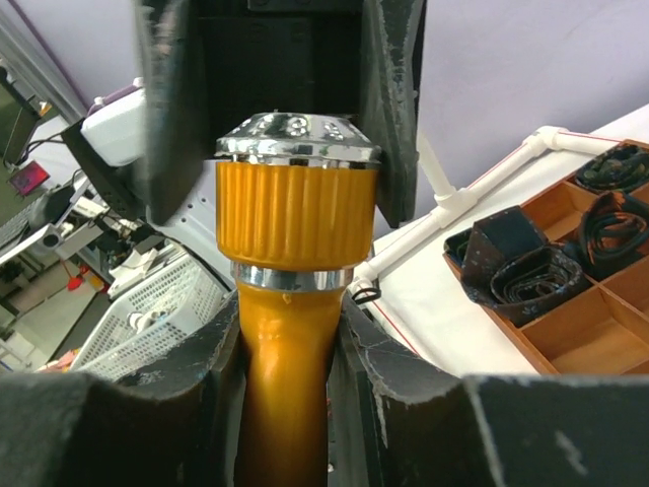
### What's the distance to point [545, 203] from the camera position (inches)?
Approximately 22.3 in.

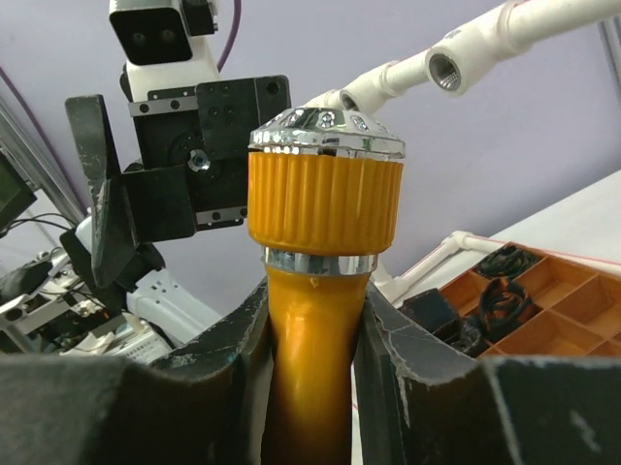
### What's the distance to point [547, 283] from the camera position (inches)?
Approximately 23.4 in.

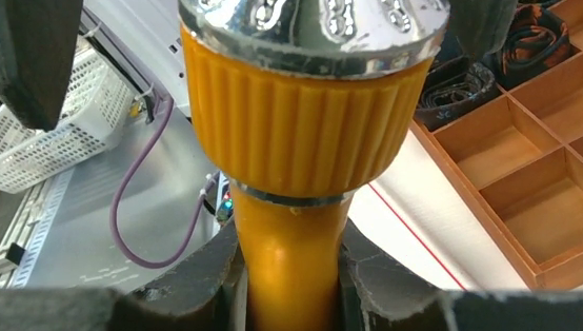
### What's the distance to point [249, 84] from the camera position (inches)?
Approximately 2.4 in.

